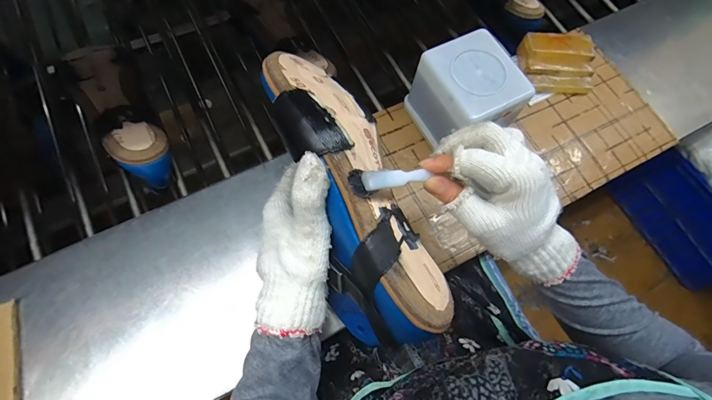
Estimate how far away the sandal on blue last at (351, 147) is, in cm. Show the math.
Endpoints: (279, 51), (410, 343)
Physical size ~ 25.7 cm
Size in the image = sqrt((410 - 279)**2 + (343 - 51)**2) = 320 px
Focal length ~ 350 px
Depth = focal length * physical size / size in the image = 350 * 25.7 / 320 = 28.1 cm
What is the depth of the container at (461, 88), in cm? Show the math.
Endpoints: (407, 111), (517, 65)
Physical size ~ 15.2 cm
Size in the image = sqrt((517 - 407)**2 + (111 - 65)**2) = 119 px
Depth = focal length * physical size / size in the image = 350 * 15.2 / 119 = 44.7 cm
